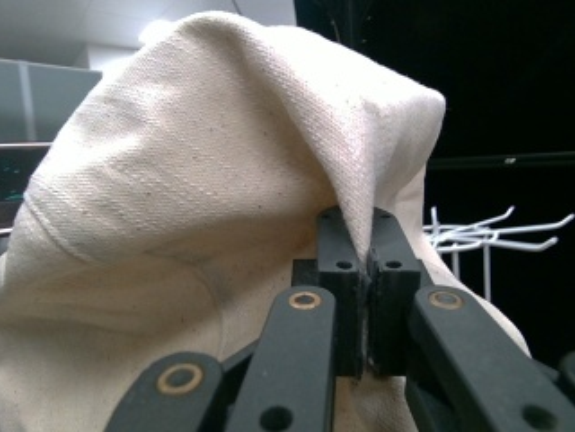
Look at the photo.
Operator: What's the depth to the cloth at column 202, row 180, in centimetres?
Robot: approx. 10.5 cm
Operator: I'm wondering how far the spot at pixel column 554, row 323 is from the cloth at column 202, row 180. Use centimetres.
Robot: approx. 131.5 cm
Operator: Where along the depth axis is the spot at pixel column 554, row 323, counting from the camera, in centimetres?
Robot: approx. 109.1 cm
Operator: What distance is the spot at pixel column 11, row 175 from the camera at, in centimetres?
Robot: approx. 157.1 cm
Operator: closer to camera: the spot at pixel column 563, row 78 or the spot at pixel column 302, row 245?
Robot: the spot at pixel column 302, row 245
Operator: So how far away from us is the spot at pixel column 157, row 333 in this picture, in centimetres?
Robot: approx. 13.4 cm
Operator: What is the depth value of the spot at pixel column 570, row 279, in centimetres?
Robot: approx. 104.2 cm
